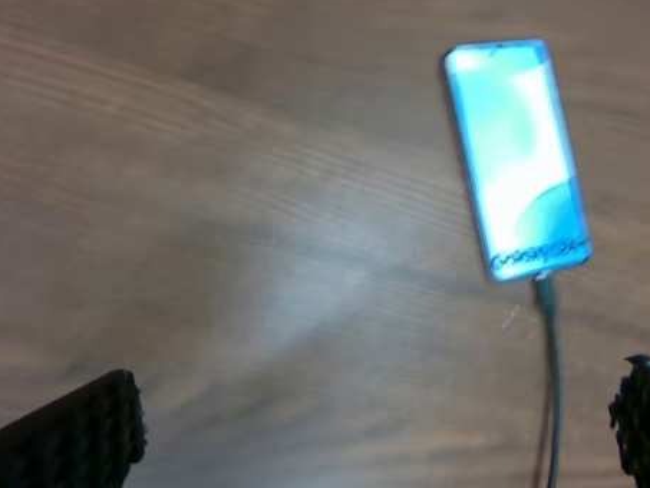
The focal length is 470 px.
[request] what's the side-to-side gap from the fingers to the phone at [531, 223]
Measure in inches.
[reply] 4.3 in right
[request] So how far away from us is the phone at [531, 223] in this picture, in inches?
[reply] 12.1 in
